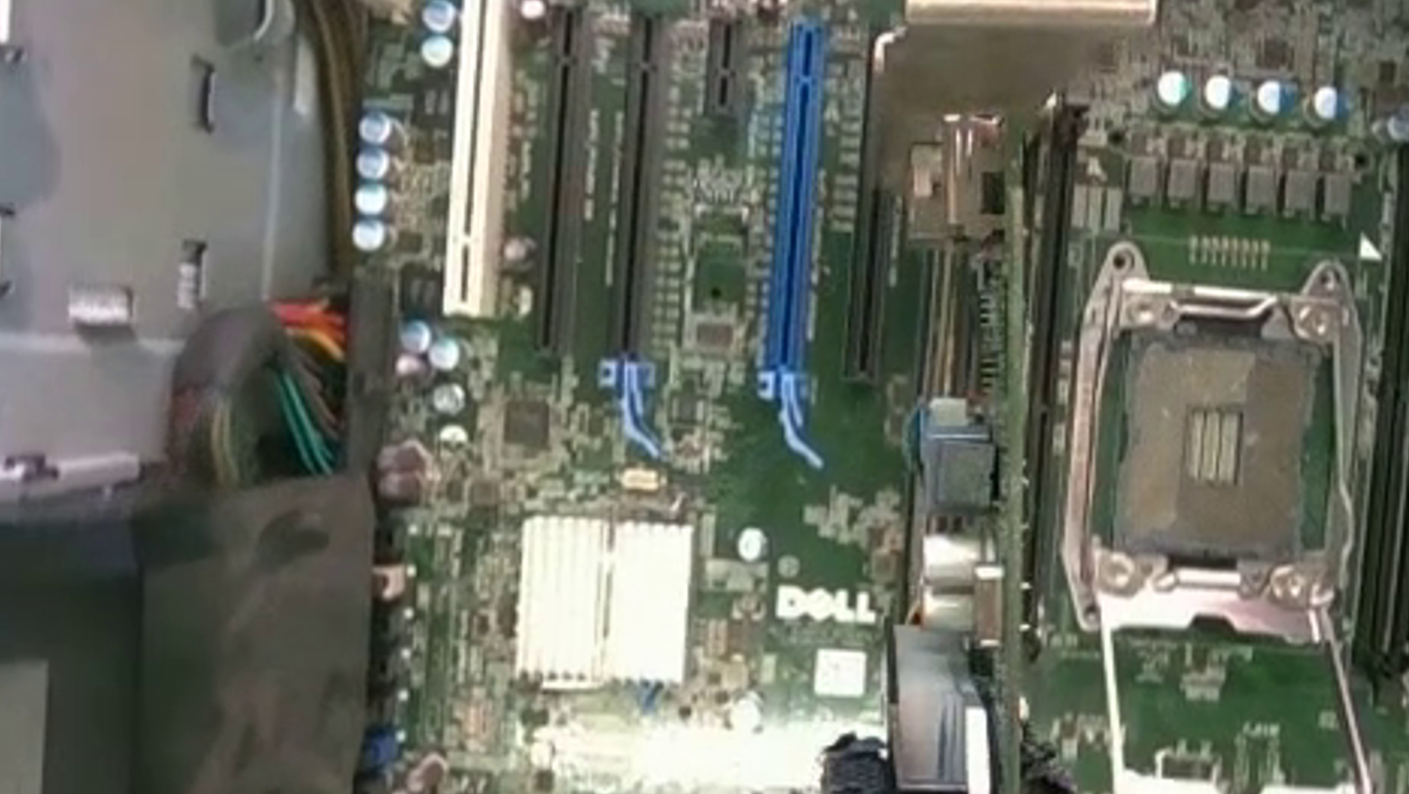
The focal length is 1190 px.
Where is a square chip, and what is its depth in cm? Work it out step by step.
Location: (1208, 490)
Opposite edges: (1204, 564), (1226, 336)
Size in pixels = √((1226 - 1204)² + (564 - 336)²) = 229 px
Actual size ≈ 6.1 cm
Depth = focal length · actual size / size in pixels = 1190 · 6.1 / 229 = 31.7 cm
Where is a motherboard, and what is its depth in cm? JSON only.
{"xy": [680, 309], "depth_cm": 31.3}
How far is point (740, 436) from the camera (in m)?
0.315
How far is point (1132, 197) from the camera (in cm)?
31.4
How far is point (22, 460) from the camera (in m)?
0.201
